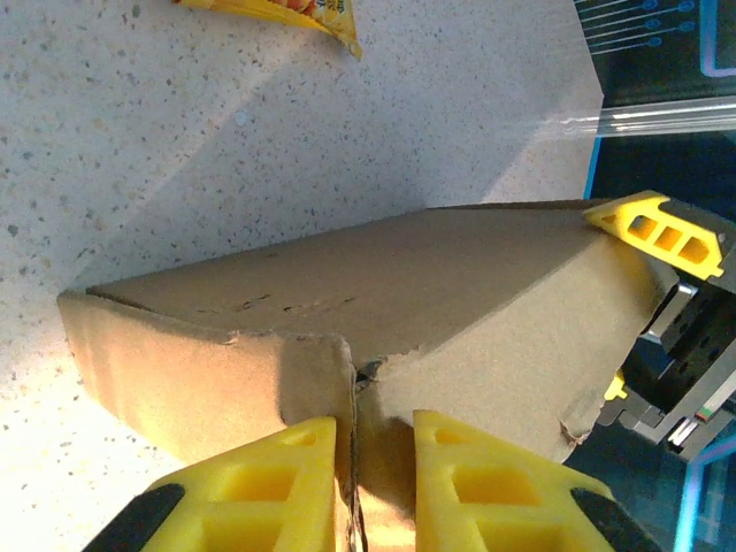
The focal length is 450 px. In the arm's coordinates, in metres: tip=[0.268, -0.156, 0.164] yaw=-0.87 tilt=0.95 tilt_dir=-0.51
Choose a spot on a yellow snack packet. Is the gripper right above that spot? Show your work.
Yellow snack packet: pixel (330, 16)
Going straight down, the gripper lands at: (374, 439)
Gap right in the picture: about 0.134 m (measured in the arm's xy plane; from this camera angle, the point appears left of the landing spot)
Gap up in the picture: about 0.149 m
Picture right, in the arm's axes = (cos(yaw), sin(yaw)) = (cos(-0.87), sin(-0.87)) = (0.645, -0.764)
Picture up, in the arm's axes = (-sin(yaw), cos(yaw)) = (0.764, 0.645)
Move = gap right * picture right + gap up * picture up = 0.134 * (0.645, -0.764) + 0.149 * (0.764, 0.645) = (0.200, -0.006) m
Goal = tip + move = (0.268, -0.156) + (0.200, -0.006) = (0.468, -0.162) m
Length of the move = sqrt(0.200^2 + (-0.006)^2) = 0.200 m
Lined up (within 0.02 m)? 0.200 >= 0.02, so no
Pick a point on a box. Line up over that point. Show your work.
Box: pixel (497, 316)
Going straight down, the gripper lands at: (374, 439)
Gap right in the picture: about 0.053 m
Gap up in the picture: about 0.016 m
Picture right, in the arm's axes = (cos(yaw), sin(yaw)) = (cos(-0.87), sin(-0.87)) = (0.645, -0.764)
Picture up, in the arm's axes = (-sin(yaw), cos(yaw)) = (0.764, 0.645)
Move = gap right * picture right + gap up * picture up = 0.053 * (0.645, -0.764) + 0.016 * (0.764, 0.645) = (0.046, -0.030) m
Goal = tip + move = (0.268, -0.156) + (0.046, -0.030) = (0.314, -0.186) m
Length of the move = sqrt(0.046^2 + (-0.030)^2) = 0.055 m
Already lined up (within 0.02 m)? 0.055 >= 0.02, so no
